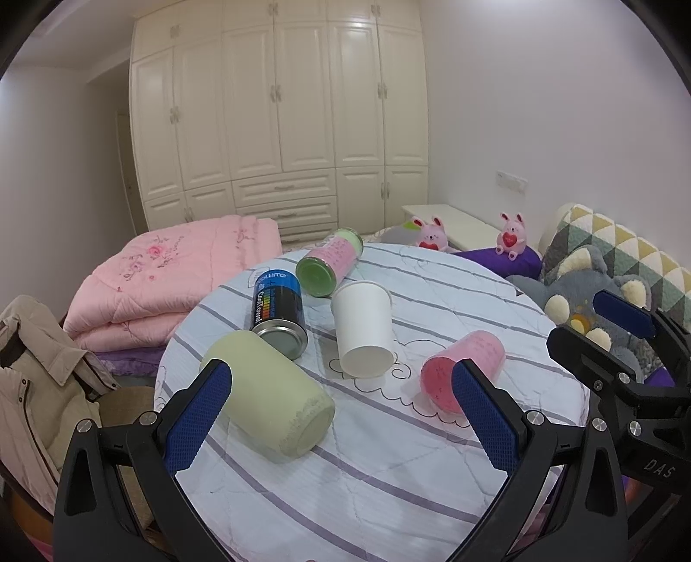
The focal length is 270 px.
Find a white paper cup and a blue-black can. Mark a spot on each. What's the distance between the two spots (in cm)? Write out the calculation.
White paper cup: pixel (361, 307), depth ~ 27.4 cm
Blue-black can: pixel (277, 313), depth ~ 27.0 cm
Difference in the image plane ~ 8.7 cm
Depth difference = 27.4 - 27.0 = 0.4 cm
Distance = sqrt(difference in the image plane**2 + depth difference**2) = sqrt(8.7**2 + 0.4**2) = 8.7 cm
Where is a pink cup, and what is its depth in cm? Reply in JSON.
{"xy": [480, 346], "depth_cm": 21.5}
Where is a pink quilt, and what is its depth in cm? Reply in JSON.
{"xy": [135, 299], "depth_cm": 70.0}
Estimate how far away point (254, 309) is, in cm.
28.9
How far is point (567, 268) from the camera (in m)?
0.629
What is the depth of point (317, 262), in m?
0.373
